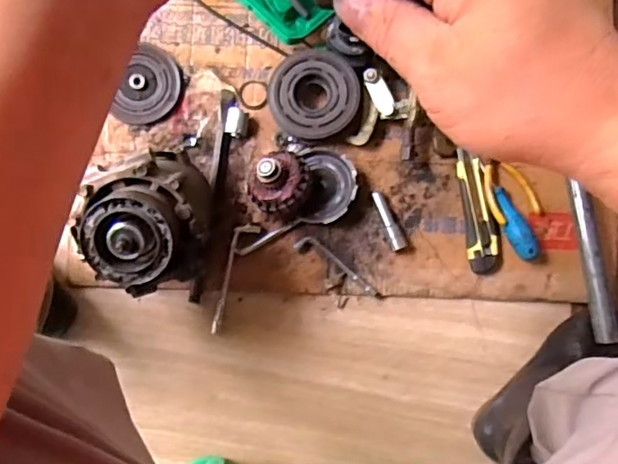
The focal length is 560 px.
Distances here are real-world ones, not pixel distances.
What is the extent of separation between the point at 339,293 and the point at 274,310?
0.086m

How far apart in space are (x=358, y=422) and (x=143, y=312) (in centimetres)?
30.3

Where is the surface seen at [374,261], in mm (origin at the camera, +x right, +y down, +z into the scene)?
(83, 38, 715)

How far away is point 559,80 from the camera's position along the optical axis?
18.4 cm

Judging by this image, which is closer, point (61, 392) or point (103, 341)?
point (61, 392)

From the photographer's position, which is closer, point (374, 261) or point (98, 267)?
point (98, 267)

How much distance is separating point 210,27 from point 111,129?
0.188 metres

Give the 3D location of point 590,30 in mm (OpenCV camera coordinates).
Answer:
(93, -66, 185)

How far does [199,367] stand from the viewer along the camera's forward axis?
2.323 ft

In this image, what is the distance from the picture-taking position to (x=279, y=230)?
2.333 feet

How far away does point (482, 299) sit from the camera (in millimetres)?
713

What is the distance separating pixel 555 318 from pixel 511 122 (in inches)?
23.51

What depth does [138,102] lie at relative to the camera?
0.730 m

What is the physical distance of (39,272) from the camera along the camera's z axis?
8.42 inches

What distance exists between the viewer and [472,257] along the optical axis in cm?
70.4

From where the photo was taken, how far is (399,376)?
0.710 meters

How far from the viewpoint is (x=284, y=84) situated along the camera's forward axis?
701 millimetres

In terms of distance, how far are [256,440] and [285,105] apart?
41.9 cm

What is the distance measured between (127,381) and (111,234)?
0.837ft

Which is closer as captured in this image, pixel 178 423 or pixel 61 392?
pixel 61 392

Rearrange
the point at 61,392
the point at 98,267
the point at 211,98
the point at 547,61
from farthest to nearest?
the point at 211,98
the point at 98,267
the point at 61,392
the point at 547,61

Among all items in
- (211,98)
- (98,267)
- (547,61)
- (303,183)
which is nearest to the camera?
(547,61)

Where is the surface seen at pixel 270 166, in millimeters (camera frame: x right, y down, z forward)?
(-45, -77, 661)
